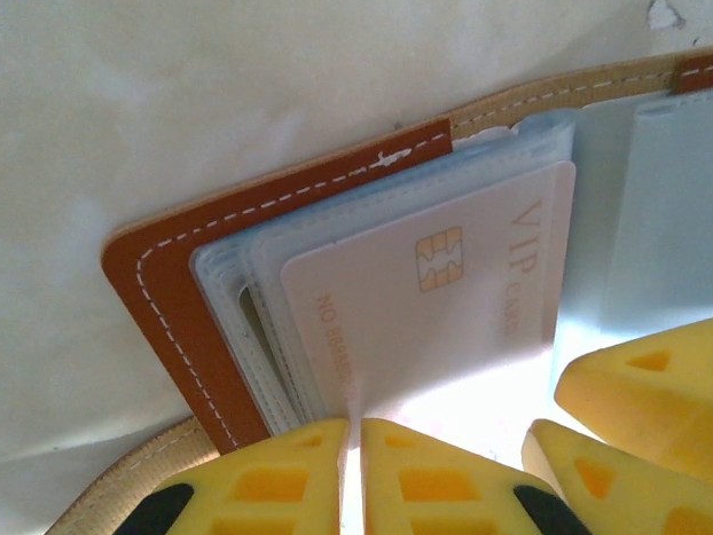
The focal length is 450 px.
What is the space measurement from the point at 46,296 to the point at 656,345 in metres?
0.101

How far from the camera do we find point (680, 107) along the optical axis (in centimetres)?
8.4

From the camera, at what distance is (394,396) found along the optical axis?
0.092m

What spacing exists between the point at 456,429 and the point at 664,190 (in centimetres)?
6.8

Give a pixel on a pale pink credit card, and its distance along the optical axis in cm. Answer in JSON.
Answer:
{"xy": [425, 328], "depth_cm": 8.6}

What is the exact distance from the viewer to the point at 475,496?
0.203 feet

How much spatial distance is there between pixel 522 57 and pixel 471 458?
0.068 metres

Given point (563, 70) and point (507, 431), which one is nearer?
point (563, 70)

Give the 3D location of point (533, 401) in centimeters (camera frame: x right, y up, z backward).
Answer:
(4.4, -3.4, -11.3)

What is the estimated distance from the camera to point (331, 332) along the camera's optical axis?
7.8cm

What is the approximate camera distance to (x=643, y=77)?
0.272 ft

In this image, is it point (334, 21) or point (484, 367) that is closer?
point (334, 21)

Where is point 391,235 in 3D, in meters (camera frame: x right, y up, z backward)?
(0.006, 0.005, -0.072)

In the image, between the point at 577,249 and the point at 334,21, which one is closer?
the point at 334,21

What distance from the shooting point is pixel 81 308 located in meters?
0.067

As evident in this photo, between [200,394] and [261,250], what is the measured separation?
1.23 inches

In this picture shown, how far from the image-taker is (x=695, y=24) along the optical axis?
9.2 centimetres

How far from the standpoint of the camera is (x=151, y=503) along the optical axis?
58mm
